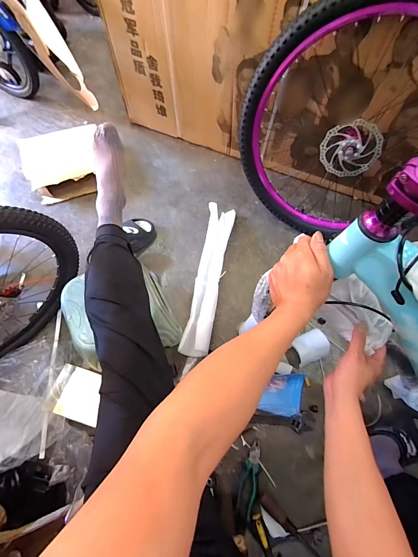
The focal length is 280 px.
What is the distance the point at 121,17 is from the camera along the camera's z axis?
89.0 cm

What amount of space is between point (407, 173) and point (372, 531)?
0.417 metres

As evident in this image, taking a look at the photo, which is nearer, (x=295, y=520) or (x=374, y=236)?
(x=374, y=236)

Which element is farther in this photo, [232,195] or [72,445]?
[232,195]

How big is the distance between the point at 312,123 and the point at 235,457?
1.044 meters

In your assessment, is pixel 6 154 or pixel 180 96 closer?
pixel 180 96

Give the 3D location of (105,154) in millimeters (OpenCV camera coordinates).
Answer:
(-264, -314, 706)

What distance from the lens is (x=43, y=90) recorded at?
138.3 centimetres

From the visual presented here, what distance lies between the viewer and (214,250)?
0.941 m

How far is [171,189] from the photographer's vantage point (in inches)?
43.95

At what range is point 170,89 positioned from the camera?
1017 millimetres

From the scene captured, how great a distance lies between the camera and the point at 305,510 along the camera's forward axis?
28.59 inches

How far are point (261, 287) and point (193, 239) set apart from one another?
1.693 feet

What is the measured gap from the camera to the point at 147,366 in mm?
566

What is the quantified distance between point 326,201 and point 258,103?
399 mm

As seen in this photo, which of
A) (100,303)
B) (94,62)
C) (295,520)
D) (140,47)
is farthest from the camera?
(94,62)

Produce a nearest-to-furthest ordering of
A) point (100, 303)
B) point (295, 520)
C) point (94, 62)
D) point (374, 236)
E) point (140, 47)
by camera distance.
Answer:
point (374, 236), point (100, 303), point (295, 520), point (140, 47), point (94, 62)

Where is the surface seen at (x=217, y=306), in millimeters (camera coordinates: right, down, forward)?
(29, 95, 925)

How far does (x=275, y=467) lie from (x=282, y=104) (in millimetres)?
1061

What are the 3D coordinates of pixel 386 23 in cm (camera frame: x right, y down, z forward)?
(39.9, -57.4, 62.3)

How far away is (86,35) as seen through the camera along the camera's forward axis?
57.08 inches

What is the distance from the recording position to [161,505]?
199 millimetres

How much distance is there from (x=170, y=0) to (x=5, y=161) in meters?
0.903
